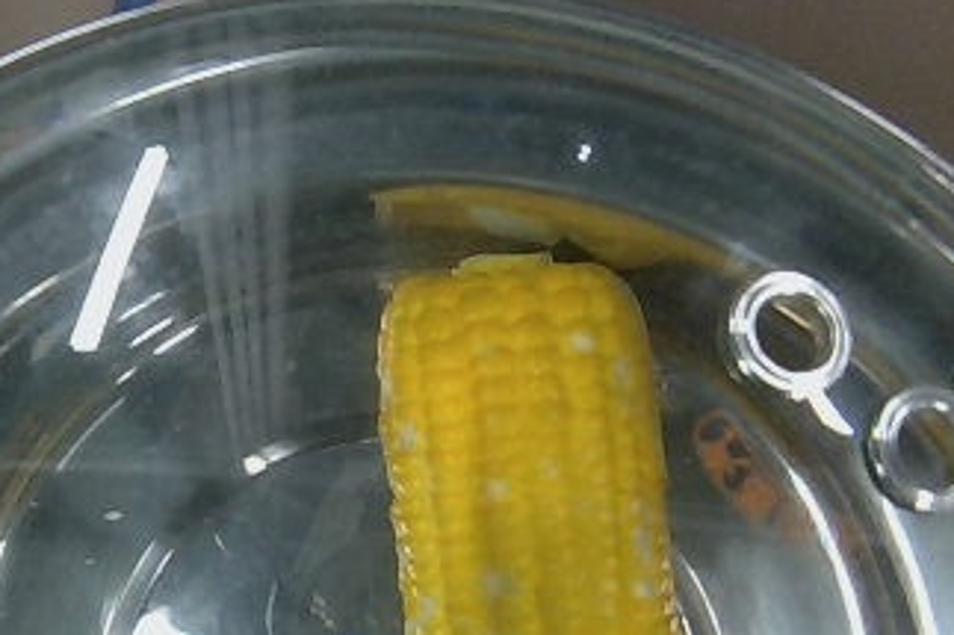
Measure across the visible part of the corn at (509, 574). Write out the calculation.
Real size ~ 4.7 cm
Edge pixels: (402, 585), (670, 559)
Size in pixels = sqrt((670 - 402)**2 + (585 - 559)**2) = 269 px
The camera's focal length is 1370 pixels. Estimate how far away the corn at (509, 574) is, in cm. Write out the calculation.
Depth = focal length * real size / size in pixels = 1370 * 4.7 / 269 = 23.9 cm
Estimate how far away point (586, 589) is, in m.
0.234
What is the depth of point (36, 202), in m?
0.206
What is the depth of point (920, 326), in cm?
19.6
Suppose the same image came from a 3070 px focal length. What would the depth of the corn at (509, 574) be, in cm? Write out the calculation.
Depth = focal length * real size / size in pixels = 3070 * 4.7 / 269 = 53.6 cm
